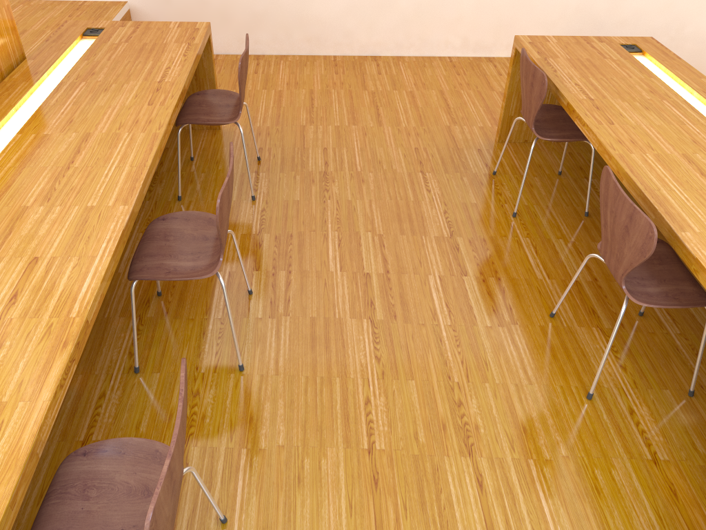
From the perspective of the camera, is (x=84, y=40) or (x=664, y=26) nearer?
(x=84, y=40)

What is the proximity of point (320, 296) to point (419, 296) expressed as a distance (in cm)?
40

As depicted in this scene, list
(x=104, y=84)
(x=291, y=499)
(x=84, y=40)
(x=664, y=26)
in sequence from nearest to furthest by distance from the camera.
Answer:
(x=291, y=499), (x=104, y=84), (x=84, y=40), (x=664, y=26)

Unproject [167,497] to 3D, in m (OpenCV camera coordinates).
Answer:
(-0.32, 0.41, 1.07)

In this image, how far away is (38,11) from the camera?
4.11 m

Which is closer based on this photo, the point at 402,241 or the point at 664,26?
the point at 402,241

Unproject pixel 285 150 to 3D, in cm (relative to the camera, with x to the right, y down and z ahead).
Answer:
(-38, -64, 344)

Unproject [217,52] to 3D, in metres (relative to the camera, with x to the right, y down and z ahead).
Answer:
(-1.03, -1.61, 4.63)

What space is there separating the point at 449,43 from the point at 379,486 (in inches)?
148

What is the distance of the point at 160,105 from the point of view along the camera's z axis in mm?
2426

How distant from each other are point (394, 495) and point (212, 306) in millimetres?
1048

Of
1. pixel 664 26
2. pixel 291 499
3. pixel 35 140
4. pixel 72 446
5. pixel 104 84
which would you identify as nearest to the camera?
pixel 291 499

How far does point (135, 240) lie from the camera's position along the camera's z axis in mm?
2732

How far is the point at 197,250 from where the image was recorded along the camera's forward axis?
81.6 inches

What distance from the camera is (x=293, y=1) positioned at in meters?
4.43

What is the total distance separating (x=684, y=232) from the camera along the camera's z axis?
1.82 meters

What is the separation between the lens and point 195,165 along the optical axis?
10.8 feet

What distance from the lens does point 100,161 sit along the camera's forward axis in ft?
6.76

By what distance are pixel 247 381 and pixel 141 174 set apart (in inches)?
30.6

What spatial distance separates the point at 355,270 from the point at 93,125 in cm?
116

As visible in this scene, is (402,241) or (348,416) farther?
(402,241)

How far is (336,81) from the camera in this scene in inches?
168

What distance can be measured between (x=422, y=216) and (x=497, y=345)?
88cm
